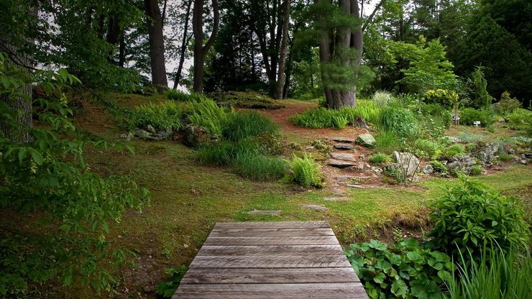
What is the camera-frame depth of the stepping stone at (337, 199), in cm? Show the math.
Opposite edges: (323, 199), (348, 199)
Physical size across the view ~ 33.5 cm
Size in pixels = 348 - 323 = 25 px
Focal length ~ 340 px
Depth = focal length * physical size / size in pixels = 340 * 33.5 / 25 = 455.6 cm
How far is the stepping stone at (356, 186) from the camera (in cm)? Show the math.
Opposite edges: (346, 185), (364, 187)
Physical size across the view ~ 28.3 cm
Size in pixels = sqrt((364 - 346)**2 + (187 - 185)**2) = 18 px
Depth = focal length * physical size / size in pixels = 340 * 28.3 / 18 = 534.6 cm
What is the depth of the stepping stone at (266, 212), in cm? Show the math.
Opposite edges: (247, 212), (281, 212)
Physical size across the view ~ 38.3 cm
Size in pixels = 281 - 247 = 34 px
Depth = focal length * physical size / size in pixels = 340 * 38.3 / 34 = 383.0 cm
